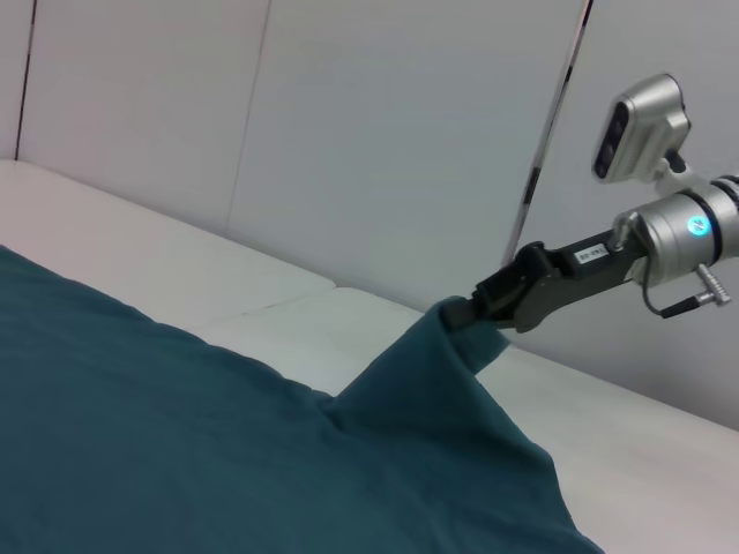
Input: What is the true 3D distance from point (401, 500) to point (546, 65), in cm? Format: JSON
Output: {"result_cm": 54.2}
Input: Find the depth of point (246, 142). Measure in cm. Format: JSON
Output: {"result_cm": 94.6}
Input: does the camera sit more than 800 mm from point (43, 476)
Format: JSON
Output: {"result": false}
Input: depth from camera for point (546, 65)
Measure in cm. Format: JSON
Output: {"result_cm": 77.7}
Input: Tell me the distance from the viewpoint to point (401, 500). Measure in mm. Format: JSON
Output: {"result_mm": 421}
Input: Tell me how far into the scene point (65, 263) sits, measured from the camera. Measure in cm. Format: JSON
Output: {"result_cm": 70.4}
